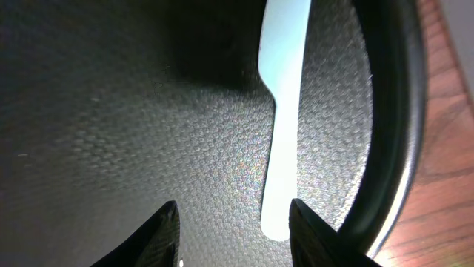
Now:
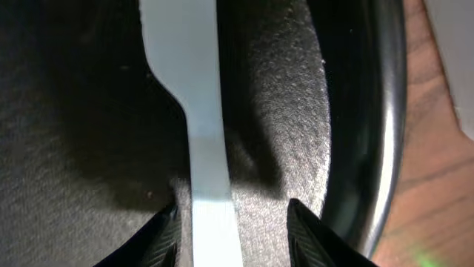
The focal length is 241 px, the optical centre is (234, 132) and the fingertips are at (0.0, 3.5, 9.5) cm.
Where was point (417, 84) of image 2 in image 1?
[443, 98]
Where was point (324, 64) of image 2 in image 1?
[371, 78]
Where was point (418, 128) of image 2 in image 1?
[444, 131]
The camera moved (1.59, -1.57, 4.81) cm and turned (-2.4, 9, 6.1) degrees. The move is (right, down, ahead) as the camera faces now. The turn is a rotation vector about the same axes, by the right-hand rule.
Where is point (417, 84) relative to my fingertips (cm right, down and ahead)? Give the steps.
Same point in image 1: (443, 98)
Lens distortion: small
With the camera's turn undone = (443, 98) rotated by (2.4, -9, -6.1) degrees = (381, 74)
Disparity in x = 381 − 417 = -36 px
Pixels from centre = 381 − 234 = 147 px
Depth = (focal length × move right − pixels from centre × move ahead) ÷ disparity = (241 × 1.59 − 147 × 4.81) ÷ (-36) = (383.19 − 707.07) ÷ (-36) = -323.88 ÷ (-36) = 9.0 cm
Right of the camera = (x − centre x) × depth ÷ focal length = (417 − 234) × 9.0 ÷ 241 = 6.8 cm
Down from the camera = (y − centre y) × depth ÷ focal length = (84 − 132) × 9.0 ÷ 241 = -1.8 cm
Offset = (right, down, depth) − fingertips = (6.8, -1.8, 9.0) − (0.0, 3.5, 9.5) = (6.8, -5.3, -0.5) cm
Between the fingers? no
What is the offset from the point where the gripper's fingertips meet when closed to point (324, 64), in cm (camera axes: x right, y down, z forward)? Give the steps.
Same point in image 1: (371, 78)
Lens distortion: small
With the camera's turn undone = (371, 78) rotated by (2.4, -9, -6.1) degrees = (319, 60)
Disparity in x = 319 − 324 = -5 px, too small to triangulate
Depth ≈ 8.4 cm
Right of the camera = (x − centre x) × depth ÷ focal length = (324 − 234) × 8.4 ÷ 241 = 3.1 cm
Down from the camera = (y − centre y) × depth ÷ focal length = (64 − 132) × 8.4 ÷ 241 = -2.4 cm
Offset = (right, down, depth) − fingertips = (3.1, -2.4, 8.4) − (0.0, 3.5, 9.5) = (3.1, -5.9, -1.1) cm
Between the fingers? no
